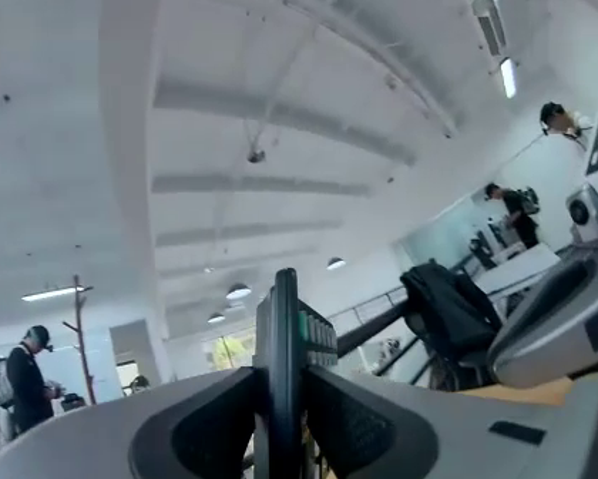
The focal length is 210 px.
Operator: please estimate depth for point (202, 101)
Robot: ~218.4 centimeters.
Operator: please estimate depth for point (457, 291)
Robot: ~117.5 centimeters.
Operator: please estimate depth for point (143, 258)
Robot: ~176.5 centimeters.
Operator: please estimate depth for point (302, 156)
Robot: ~401.6 centimeters.
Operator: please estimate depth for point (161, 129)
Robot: ~233.8 centimeters.
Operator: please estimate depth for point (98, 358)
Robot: ~315.9 centimeters.
